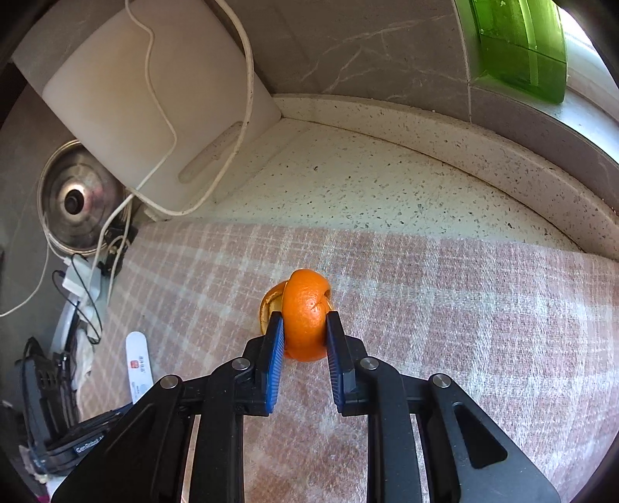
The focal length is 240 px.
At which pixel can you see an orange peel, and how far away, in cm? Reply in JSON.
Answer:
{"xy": [306, 313], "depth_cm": 10.8}

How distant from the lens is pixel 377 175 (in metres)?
0.22

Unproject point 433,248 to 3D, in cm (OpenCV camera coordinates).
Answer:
(8.7, -0.6, 14.6)

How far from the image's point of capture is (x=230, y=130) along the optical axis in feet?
1.11

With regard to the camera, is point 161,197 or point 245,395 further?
point 161,197

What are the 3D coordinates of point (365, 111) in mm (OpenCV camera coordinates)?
(64, -160, 220)

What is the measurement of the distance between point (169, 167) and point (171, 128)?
0.209 ft

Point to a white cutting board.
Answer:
[106,96]

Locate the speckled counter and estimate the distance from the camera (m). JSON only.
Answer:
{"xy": [387, 182], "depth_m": 0.208}

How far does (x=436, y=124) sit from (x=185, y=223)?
12.72 inches

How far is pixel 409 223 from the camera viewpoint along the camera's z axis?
0.18 metres

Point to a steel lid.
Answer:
(74, 201)

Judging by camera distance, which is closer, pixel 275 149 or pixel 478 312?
pixel 478 312

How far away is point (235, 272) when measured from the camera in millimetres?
221

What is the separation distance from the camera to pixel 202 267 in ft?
0.81

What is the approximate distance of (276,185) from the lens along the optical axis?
0.899 feet

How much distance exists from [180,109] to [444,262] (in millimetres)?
380

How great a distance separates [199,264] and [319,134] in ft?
0.75

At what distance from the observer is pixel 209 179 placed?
0.37 m

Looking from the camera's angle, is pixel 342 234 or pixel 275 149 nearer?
pixel 342 234

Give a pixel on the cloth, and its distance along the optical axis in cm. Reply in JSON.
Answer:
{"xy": [464, 310], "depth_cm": 11.7}

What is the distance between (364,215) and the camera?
0.658 ft
